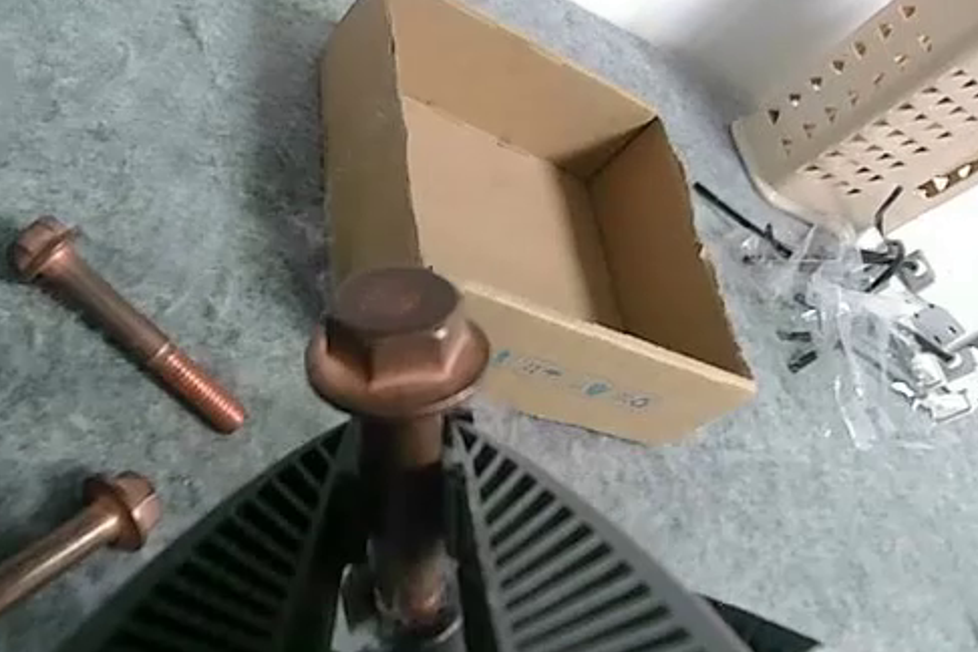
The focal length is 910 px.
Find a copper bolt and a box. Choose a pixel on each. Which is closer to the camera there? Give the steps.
Copper bolt: at (45, 254), depth ≈ 22.7 cm
Box: at (487, 164), depth ≈ 39.8 cm
Comparison: 22.7 < 39.8
Answer: copper bolt
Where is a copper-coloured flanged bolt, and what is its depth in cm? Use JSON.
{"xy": [121, 514], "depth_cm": 20.5}
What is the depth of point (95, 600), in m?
0.20
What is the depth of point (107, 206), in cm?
26.3
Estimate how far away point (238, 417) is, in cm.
24.4
